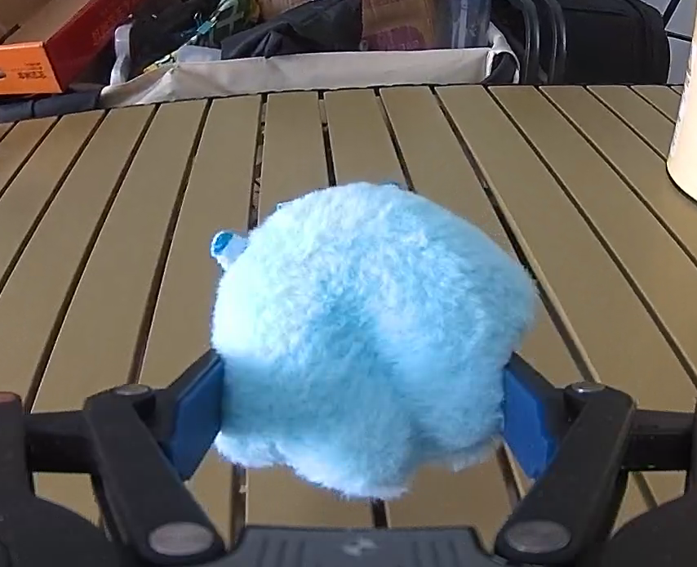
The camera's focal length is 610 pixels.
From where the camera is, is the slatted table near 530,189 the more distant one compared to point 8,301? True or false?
True
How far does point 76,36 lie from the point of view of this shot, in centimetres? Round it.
65 centimetres
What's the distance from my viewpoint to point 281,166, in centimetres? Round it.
50 centimetres
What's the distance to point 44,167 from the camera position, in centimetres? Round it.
52 centimetres
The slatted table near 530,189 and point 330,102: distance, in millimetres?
249 millimetres
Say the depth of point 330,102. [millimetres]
609 millimetres
